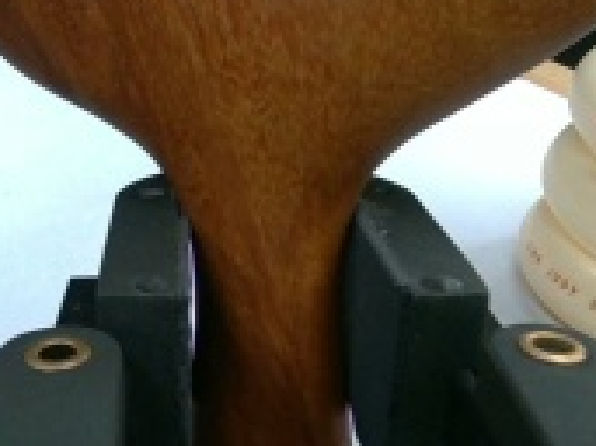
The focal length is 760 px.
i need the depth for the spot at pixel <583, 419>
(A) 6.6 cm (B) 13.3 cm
A
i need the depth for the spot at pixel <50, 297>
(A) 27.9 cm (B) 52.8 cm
A
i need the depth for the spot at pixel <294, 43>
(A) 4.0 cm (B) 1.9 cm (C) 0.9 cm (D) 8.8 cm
D
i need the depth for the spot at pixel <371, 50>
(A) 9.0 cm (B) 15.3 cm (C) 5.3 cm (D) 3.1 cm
A
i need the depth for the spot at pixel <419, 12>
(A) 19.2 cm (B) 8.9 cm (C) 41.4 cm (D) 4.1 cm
B
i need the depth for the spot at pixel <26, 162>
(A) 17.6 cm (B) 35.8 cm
B
